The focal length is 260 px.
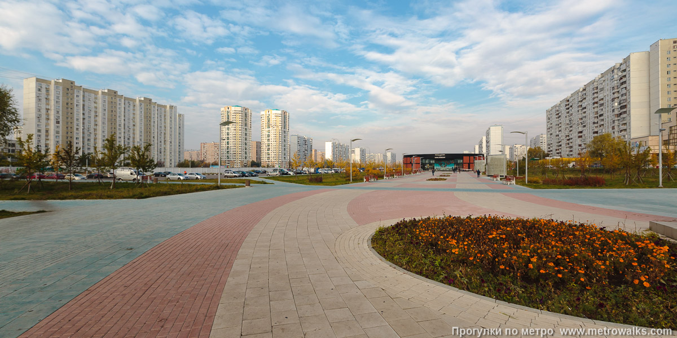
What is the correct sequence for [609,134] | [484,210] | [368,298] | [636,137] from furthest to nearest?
1. [636,137]
2. [609,134]
3. [484,210]
4. [368,298]

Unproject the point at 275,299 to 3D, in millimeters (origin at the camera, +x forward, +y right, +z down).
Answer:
(3719, -894, 1848)

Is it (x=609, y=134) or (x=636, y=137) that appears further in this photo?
(x=636, y=137)

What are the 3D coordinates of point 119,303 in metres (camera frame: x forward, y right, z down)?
(3.57, -2.96, 1.83)

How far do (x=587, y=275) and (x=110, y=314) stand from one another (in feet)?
22.1

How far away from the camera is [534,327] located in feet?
9.71

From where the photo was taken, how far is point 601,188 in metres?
22.0

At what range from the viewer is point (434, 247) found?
18.9ft

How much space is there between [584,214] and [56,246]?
55.1 feet

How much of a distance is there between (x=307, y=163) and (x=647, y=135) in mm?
84788

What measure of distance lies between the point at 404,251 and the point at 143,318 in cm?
448

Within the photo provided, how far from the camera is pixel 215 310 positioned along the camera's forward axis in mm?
3381

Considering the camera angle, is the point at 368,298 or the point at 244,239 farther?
the point at 244,239

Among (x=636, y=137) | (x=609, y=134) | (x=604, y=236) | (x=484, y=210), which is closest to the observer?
(x=604, y=236)

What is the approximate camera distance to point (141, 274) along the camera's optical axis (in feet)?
15.3

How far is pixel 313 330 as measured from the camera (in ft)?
9.68

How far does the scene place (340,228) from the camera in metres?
8.34

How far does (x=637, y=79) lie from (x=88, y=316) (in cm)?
10364

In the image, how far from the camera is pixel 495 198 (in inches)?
638

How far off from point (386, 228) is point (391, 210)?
13.7 feet

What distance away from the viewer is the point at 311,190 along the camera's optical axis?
21750 millimetres

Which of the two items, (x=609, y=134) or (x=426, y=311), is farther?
(x=609, y=134)

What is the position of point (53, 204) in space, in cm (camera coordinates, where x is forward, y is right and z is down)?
(1388, -1496, 185)
